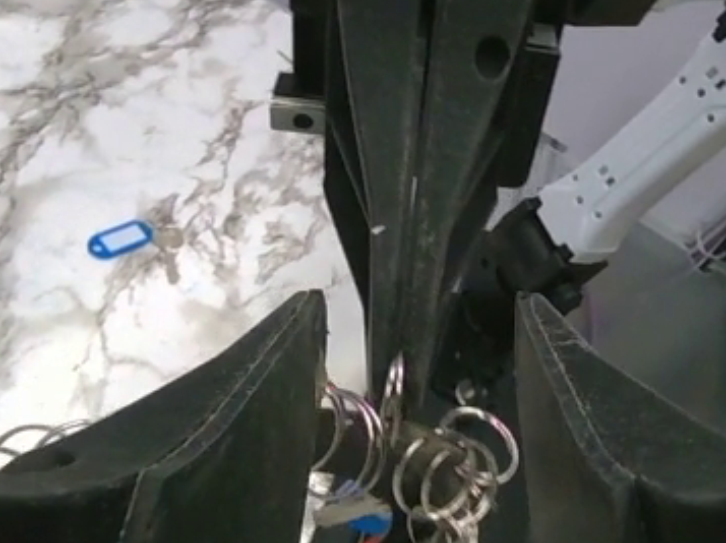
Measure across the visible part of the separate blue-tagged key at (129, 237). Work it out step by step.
Actual span: about 4.9 cm
Opposite edges: (88, 251), (152, 230)
Span in the image = sqrt((152 - 88)^2 + (251 - 230)^2) = 67 px
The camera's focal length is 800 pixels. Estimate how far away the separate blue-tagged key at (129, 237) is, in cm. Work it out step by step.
Depth = focal length * actual span / span in the image = 800 * 4.9 / 67 = 58.5 cm
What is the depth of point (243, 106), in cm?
74.7
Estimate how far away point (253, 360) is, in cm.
10.5
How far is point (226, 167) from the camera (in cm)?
69.2
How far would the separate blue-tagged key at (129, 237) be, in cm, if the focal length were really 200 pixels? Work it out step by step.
Depth = focal length * actual span / span in the image = 200 * 4.9 / 67 = 14.6 cm
